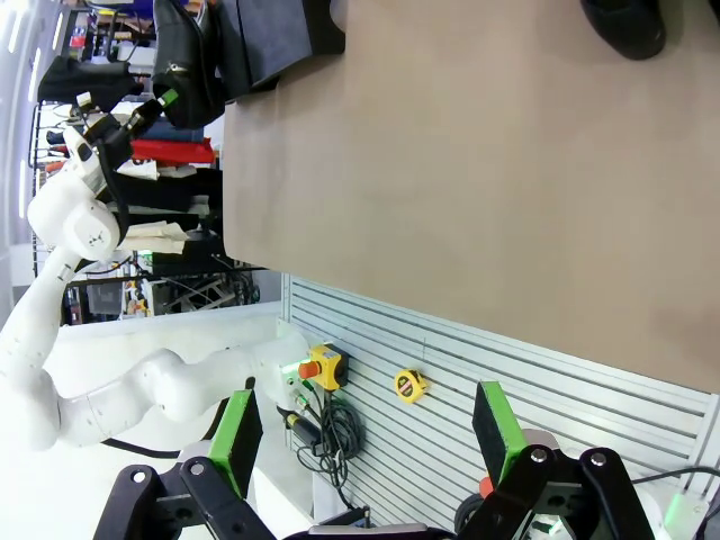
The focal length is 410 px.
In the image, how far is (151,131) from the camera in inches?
62.61

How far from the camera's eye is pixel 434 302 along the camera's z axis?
501 millimetres

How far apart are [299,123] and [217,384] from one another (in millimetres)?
571

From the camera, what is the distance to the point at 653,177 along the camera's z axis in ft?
0.923

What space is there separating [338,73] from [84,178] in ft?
1.487

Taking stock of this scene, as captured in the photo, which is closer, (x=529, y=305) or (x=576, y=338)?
(x=576, y=338)

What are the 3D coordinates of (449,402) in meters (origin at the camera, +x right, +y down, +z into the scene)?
(0.158, 0.213, 0.674)

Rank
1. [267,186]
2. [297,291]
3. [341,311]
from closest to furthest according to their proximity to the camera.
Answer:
[267,186] → [341,311] → [297,291]

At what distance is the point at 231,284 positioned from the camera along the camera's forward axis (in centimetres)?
344.5

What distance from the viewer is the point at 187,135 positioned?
175.3 centimetres

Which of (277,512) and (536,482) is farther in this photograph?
(277,512)

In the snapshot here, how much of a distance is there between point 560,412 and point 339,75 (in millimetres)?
608

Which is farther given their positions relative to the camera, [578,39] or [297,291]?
[297,291]

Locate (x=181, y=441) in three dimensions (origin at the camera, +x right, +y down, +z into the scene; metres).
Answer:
(-0.902, 0.834, 1.850)

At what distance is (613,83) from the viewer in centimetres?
29.3

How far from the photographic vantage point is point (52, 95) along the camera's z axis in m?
1.272

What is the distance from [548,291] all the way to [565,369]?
0.186 meters

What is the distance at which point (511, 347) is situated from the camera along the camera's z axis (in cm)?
56.6

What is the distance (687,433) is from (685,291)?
0.760ft

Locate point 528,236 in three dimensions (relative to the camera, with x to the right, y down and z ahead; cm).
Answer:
(17.3, -4.2, 39.2)

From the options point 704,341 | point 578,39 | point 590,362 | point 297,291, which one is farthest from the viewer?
point 297,291

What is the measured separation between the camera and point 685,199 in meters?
0.259

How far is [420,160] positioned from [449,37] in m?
0.162
